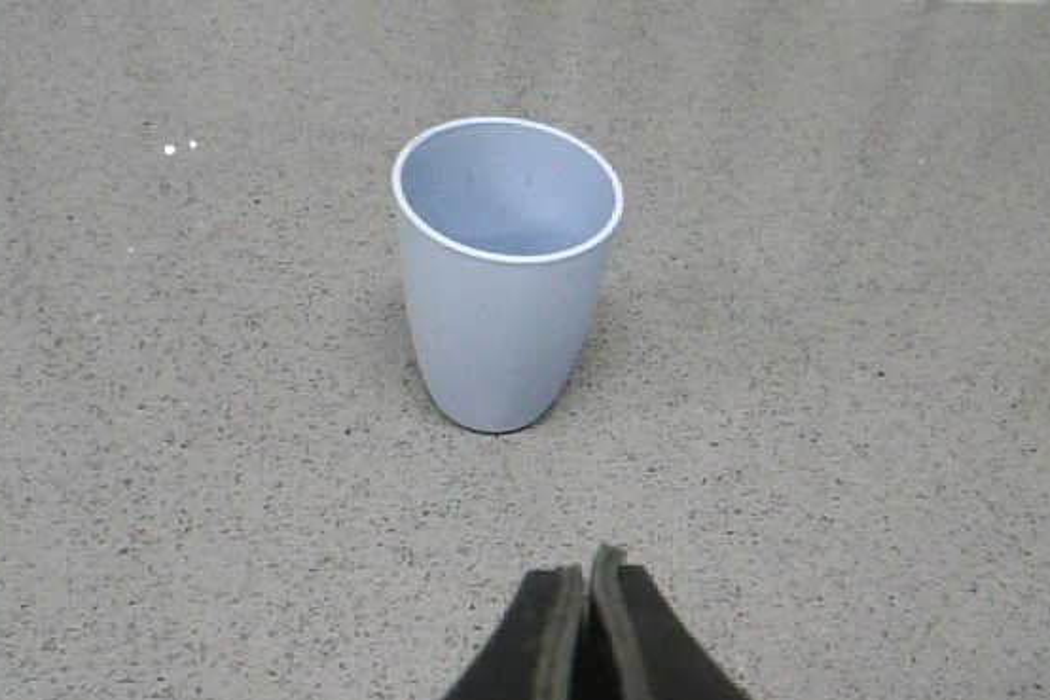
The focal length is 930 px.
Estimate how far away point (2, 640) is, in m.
0.299
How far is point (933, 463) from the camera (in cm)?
40.0
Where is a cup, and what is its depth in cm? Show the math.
Location: (512, 207)
Opposite edges: (507, 118), (507, 431)
Size in pixels = 431 - 118 = 313 px
Actual size ≈ 11.9 cm
Depth = focal length * actual size / size in pixels = 930 * 11.9 / 313 = 35.4 cm
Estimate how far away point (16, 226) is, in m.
0.416
